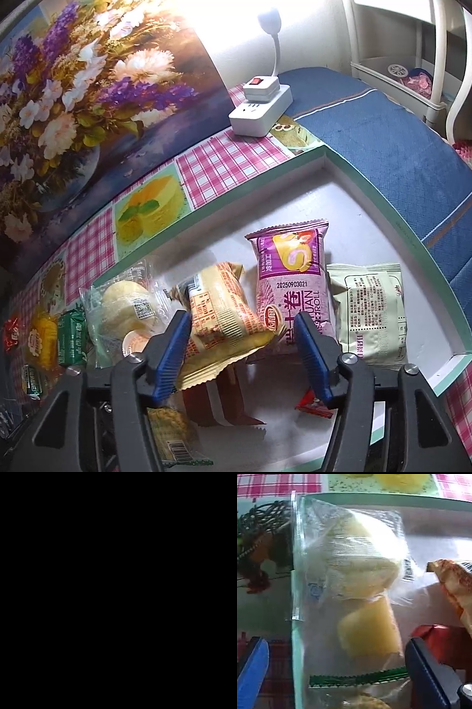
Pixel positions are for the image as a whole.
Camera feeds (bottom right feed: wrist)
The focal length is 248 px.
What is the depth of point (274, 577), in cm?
18.9
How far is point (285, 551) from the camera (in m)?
0.197
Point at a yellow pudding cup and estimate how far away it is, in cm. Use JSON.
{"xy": [369, 629], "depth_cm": 14.7}
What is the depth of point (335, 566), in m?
0.151
